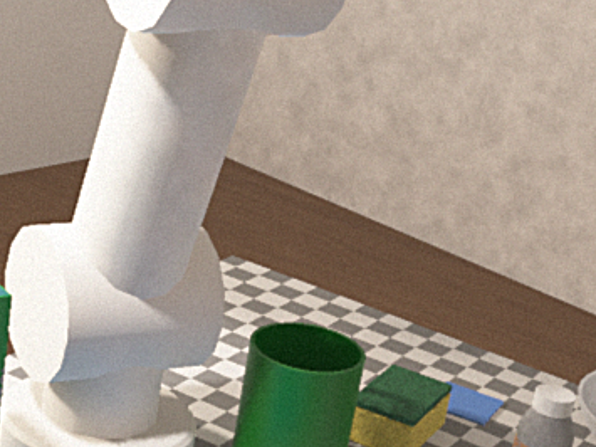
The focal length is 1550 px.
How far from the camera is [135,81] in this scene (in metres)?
0.97

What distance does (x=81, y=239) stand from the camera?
1.04m

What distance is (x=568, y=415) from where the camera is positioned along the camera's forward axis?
1.14 m

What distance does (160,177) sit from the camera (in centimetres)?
99.2

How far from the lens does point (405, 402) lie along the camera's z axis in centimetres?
122.3

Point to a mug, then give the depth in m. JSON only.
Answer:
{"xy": [296, 407], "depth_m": 1.108}

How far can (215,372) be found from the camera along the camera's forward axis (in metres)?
1.30

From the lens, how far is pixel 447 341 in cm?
144.3
